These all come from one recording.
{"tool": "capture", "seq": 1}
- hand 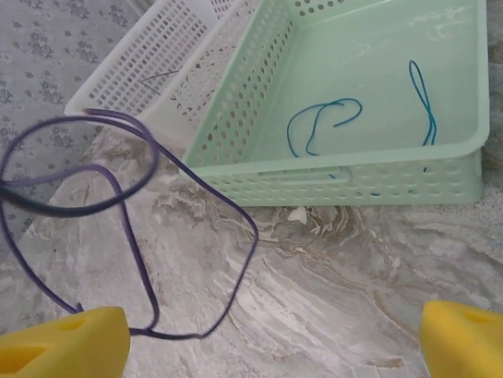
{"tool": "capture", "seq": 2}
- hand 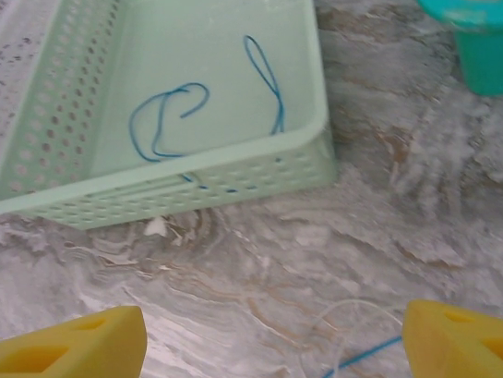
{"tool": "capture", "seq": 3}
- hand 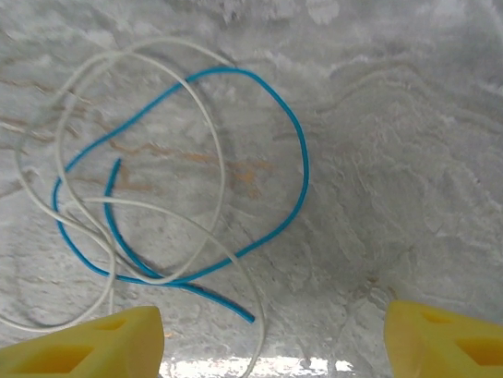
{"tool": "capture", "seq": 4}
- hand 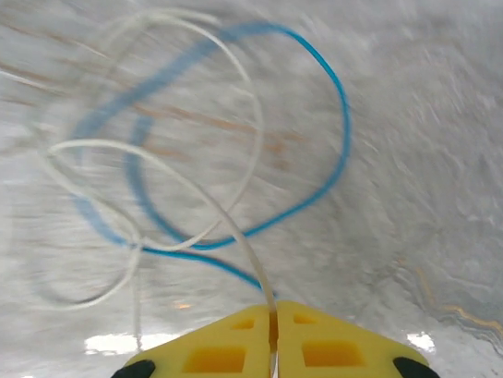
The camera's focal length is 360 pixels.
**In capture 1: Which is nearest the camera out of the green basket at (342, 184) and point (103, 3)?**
green basket at (342, 184)

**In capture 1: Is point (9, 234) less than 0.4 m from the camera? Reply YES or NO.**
NO

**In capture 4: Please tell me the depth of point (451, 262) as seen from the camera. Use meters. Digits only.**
0.123

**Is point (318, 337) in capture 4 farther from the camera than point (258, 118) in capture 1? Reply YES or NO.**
NO

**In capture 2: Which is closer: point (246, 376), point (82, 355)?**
point (82, 355)

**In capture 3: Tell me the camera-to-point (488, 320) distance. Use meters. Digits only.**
0.120

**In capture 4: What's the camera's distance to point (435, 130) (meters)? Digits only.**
0.123

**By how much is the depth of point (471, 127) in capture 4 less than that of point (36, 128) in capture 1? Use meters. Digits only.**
0.566

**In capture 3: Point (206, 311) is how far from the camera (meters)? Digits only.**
0.141

